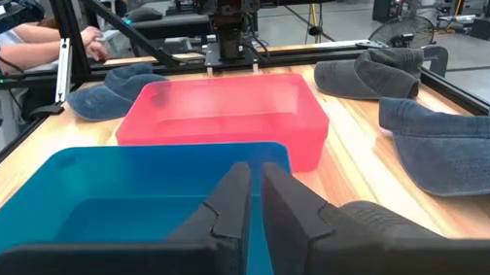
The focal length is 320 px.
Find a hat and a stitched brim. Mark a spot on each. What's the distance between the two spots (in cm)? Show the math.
Hat: at (375, 77), depth: about 55.6 cm
Stitched brim: at (457, 167), depth: about 33.0 cm
Gap across the image: about 12.9 cm
Depth gap = 55.6 - 33.0 = 22.6 cm
Straight-line distance = sqrt(gap across the image^2 + depth gap^2) = sqrt(12.9^2 + 22.6^2) = 26.0 cm
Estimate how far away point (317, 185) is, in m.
0.376
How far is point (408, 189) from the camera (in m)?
0.359
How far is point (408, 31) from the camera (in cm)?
279.0
